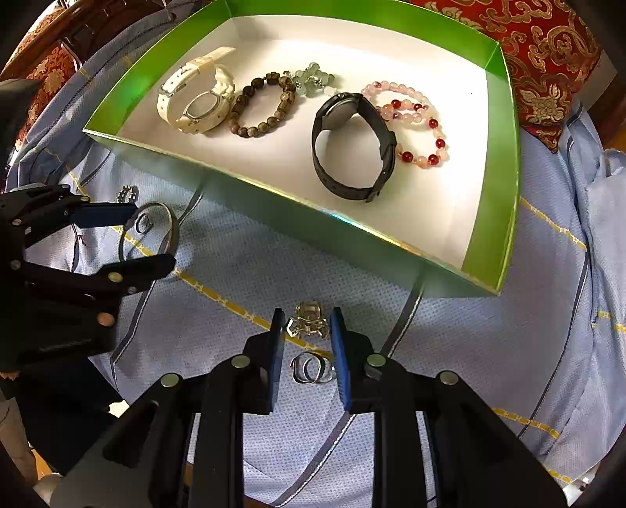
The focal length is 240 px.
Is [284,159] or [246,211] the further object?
[284,159]

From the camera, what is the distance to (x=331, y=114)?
5.38 inches

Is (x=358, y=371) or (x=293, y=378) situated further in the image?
(x=293, y=378)

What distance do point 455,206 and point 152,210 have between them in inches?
8.88

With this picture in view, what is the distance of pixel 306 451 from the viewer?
115mm

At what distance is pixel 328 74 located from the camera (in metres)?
0.162

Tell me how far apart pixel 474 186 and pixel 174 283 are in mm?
223

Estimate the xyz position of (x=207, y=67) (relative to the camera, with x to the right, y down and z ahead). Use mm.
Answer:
(-74, -135, 122)

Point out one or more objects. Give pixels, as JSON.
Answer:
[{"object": "gold ornate ring", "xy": [308, 319]}, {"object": "green box", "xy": [501, 129]}]

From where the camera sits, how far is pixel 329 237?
0.324 feet

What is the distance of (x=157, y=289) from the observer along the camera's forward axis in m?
0.149

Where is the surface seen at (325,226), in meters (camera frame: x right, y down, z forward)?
(0.006, -0.010, 0.086)

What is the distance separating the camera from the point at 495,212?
0.262 feet

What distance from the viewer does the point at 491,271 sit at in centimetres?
6.9

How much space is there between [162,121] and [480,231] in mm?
268

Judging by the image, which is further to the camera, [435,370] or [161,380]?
[435,370]

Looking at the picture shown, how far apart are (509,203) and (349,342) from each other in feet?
0.286

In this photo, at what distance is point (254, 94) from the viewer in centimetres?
17.2
